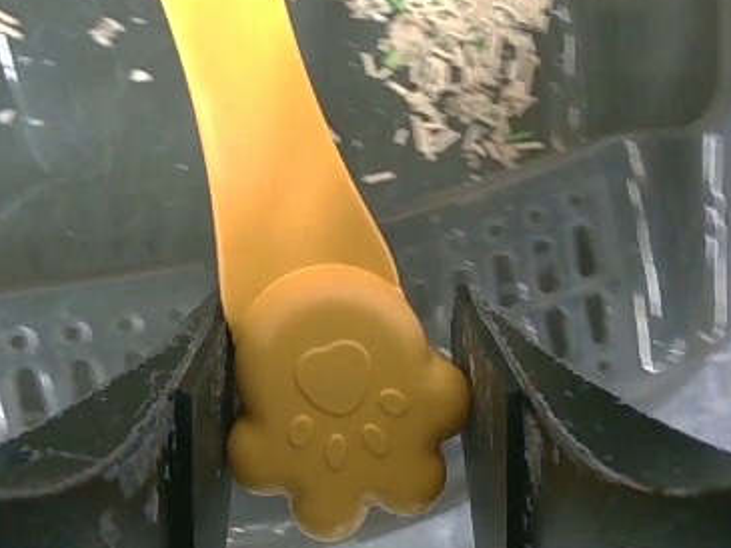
1. Is the scoop at x=275, y=173 nearer than 10 inches to the camera or not? Write 1 for yes and 0 for no.
1
2. Quick one: depth of the box at x=645, y=31?
8.6 inches
3. Which one's further back, point x=651, y=209 or point x=503, y=451?
point x=651, y=209
4. How far away does point x=119, y=327 sit from the point where this was shot?
6.1 inches
5. Which sits closer to the camera, point x=173, y=345 or point x=55, y=467, in this frame?
point x=55, y=467
6. Hey, which is nearer the camera, point x=727, y=151 or point x=449, y=87?
point x=727, y=151
